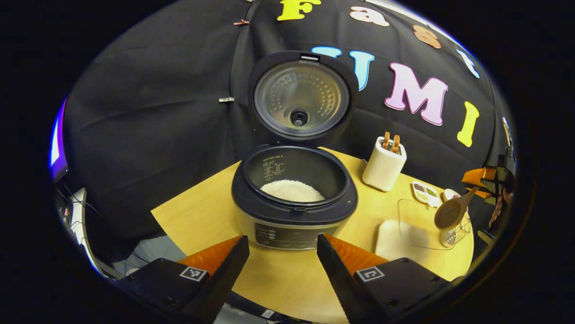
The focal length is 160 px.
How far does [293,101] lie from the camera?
0.317 metres

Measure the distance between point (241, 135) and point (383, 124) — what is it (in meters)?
0.867

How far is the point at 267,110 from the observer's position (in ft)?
1.099

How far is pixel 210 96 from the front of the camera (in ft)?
2.486

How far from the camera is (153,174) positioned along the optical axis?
571mm

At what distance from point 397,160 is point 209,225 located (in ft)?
1.919

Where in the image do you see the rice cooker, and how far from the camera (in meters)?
(294,203), 0.209 meters

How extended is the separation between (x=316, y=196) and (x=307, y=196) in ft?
0.081

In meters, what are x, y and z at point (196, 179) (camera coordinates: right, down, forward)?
(-0.573, 0.119, 0.851)

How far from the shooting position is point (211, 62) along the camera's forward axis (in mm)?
645

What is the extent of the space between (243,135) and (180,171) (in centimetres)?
49.0

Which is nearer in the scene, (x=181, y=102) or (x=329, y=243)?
(x=329, y=243)

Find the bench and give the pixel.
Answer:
[288,280]

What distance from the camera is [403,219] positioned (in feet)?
1.164

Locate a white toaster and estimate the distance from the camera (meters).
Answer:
[383, 165], 0.446 meters

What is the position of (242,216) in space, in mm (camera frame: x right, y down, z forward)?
(-68, 94, 214)

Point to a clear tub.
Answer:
(412, 229)

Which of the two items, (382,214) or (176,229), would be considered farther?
(382,214)

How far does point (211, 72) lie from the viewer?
0.689 metres

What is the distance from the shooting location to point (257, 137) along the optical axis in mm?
994

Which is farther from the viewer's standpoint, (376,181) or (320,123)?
(376,181)
